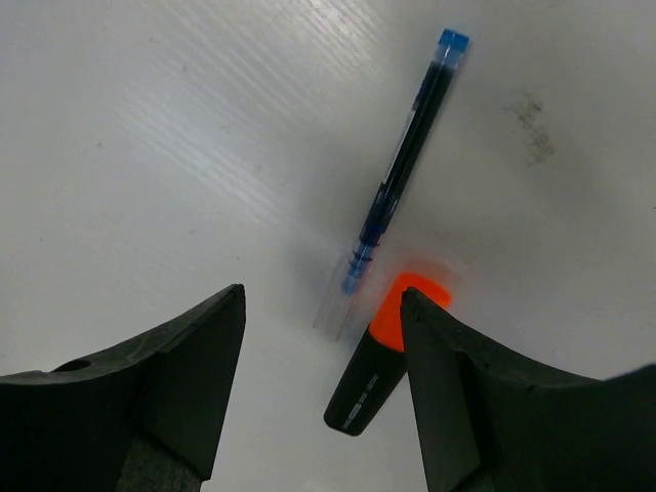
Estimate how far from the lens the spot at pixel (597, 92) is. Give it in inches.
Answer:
In this image, the depth of the spot at pixel (597, 92) is roughly 5.5 in.
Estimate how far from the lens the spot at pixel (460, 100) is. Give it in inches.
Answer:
In this image, the depth of the spot at pixel (460, 100) is roughly 5.8 in.
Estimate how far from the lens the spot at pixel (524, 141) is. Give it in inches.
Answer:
In this image, the depth of the spot at pixel (524, 141) is roughly 5.9 in.
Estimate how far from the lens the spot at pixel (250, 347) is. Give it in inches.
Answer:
In this image, the depth of the spot at pixel (250, 347) is roughly 8.6 in.
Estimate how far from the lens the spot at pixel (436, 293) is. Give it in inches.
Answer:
In this image, the depth of the spot at pixel (436, 293) is roughly 6.9 in.
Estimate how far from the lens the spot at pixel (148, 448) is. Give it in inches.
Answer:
In this image, the depth of the spot at pixel (148, 448) is roughly 2.9 in.
